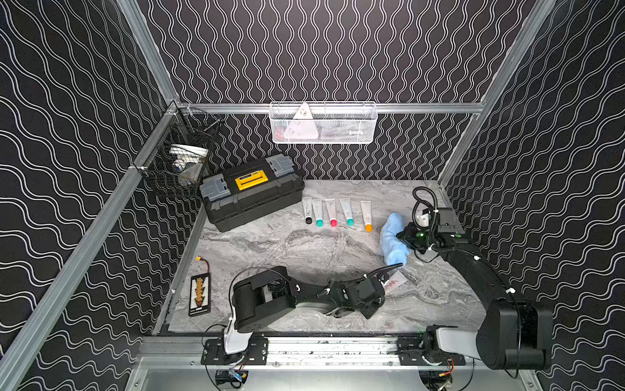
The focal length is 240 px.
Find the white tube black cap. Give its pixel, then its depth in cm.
(307, 201), 113.4 cm
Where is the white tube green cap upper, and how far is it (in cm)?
(317, 204), 112.0 cm
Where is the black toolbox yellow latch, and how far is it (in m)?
(257, 190), 0.971 m
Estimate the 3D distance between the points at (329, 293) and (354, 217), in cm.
55.5
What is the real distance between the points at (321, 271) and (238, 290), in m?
0.469
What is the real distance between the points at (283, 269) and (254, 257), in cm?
48.4
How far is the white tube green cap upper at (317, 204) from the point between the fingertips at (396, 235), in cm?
38.9
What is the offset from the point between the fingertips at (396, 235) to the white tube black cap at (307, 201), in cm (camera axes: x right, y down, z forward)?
-33.0, -13.0, 25.3
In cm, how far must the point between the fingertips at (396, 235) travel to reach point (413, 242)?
11.2
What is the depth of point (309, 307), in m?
0.544
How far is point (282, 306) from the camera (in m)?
0.459
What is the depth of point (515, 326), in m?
0.416
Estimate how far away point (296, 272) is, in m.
0.931
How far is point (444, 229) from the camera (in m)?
0.671
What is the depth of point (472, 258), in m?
0.548
